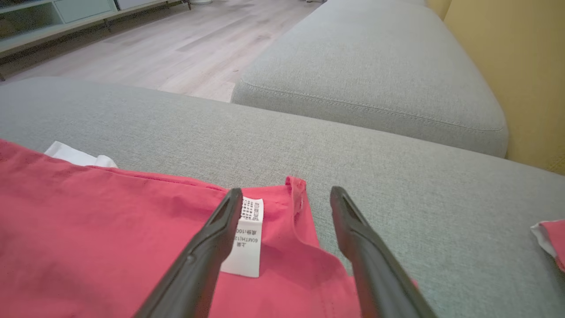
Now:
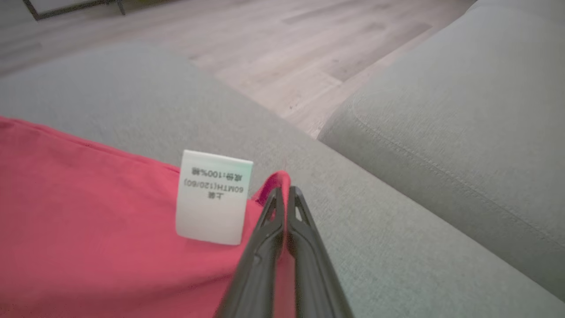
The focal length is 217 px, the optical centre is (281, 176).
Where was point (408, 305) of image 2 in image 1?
[288, 146]
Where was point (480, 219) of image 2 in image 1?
[348, 118]
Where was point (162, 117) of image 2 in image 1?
[76, 108]
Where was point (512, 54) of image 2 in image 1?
[348, 20]
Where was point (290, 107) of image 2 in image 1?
hidden
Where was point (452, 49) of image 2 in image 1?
[307, 27]
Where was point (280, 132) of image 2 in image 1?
[183, 96]
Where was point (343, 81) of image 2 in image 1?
hidden
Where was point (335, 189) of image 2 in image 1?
[231, 112]
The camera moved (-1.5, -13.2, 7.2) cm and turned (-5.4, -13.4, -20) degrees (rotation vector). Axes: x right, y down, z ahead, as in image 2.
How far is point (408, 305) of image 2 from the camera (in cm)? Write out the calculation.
In image 1: (288, 146)
Lens distortion: small
Corrected for the turn = (288, 146) rotated by (5.4, 13.4, 20) degrees = (354, 137)
Shift in y = 137 - 305 = -168 px
Pixels from centre = 137 - 176 = -39 px
Depth = (focal length * move down - pixels from centre * move ahead) / shift = (217 * (-13.2) - (-39) * 7.2) / (-168) = (-2864.4 - (-280.8)) / (-168) = -2583.6 / (-168) = 15.4 cm
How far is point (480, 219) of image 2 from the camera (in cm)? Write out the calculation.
In image 1: (348, 118)
Lens distortion: too large to triangulate
Depth by eye: about 26.9 cm
